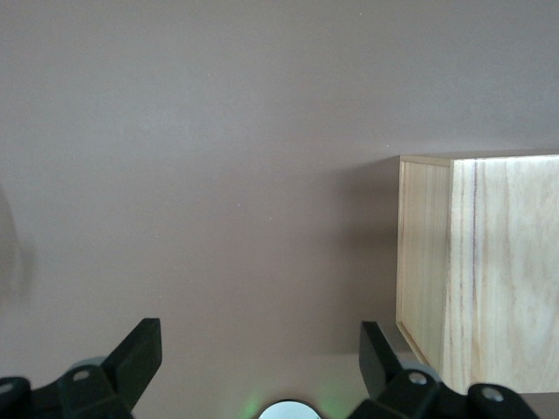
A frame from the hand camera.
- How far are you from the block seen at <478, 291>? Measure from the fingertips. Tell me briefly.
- The block seen at <478, 291> lies roughly 41.2cm from the fingertips.
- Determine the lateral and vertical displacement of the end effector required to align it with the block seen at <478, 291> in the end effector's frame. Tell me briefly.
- Move the gripper 27.9cm to the right and 7.2cm down.
